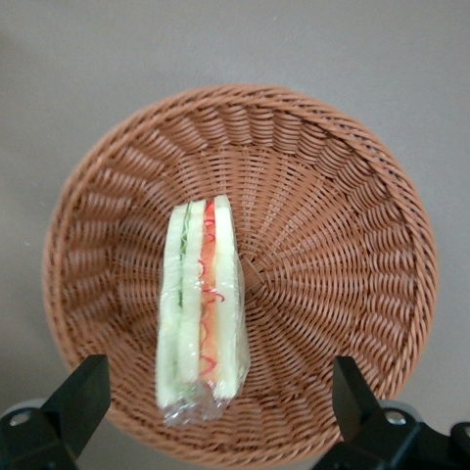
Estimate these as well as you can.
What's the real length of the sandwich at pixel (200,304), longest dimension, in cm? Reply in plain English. Best guess, 15.3 cm.
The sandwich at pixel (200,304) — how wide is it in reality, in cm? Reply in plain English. About 5.5 cm, judging by the image.
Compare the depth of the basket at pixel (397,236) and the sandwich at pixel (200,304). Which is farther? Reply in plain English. That would be the basket.
